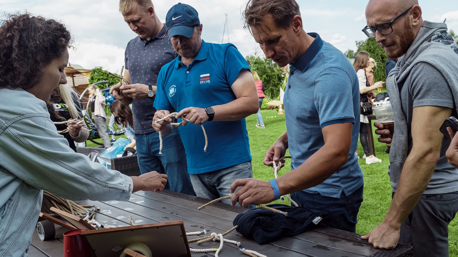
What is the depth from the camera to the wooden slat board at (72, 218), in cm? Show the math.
Edge pixels: (49, 208), (95, 228)
Physical size across the view ~ 23.6 cm
Size in the image = sqrt((95 - 49)**2 + (228 - 208)**2) = 50 px
Focal length ~ 400 px
Depth = focal length * physical size / size in the image = 400 * 23.6 / 50 = 188.8 cm
